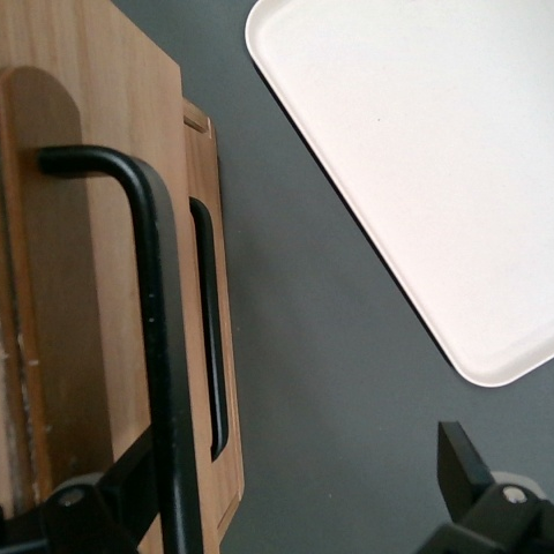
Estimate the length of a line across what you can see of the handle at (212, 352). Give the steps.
Real size ≈ 15.1 cm
Endpoints: (200, 201), (221, 450)
Size in pixels = sqrt((221 - 200)^2 + (450 - 201)^2) = 250 px
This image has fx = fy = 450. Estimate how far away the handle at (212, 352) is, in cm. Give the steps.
Distance = focal length * real size / size in pixels = 450 * 15.1 / 250 = 27.2 cm
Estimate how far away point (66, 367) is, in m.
0.132
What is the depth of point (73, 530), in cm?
8.6
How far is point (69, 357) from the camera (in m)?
0.134
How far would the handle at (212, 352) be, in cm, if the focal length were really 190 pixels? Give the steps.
Distance = focal length * real size / size in pixels = 190 * 15.1 / 250 = 11.5 cm
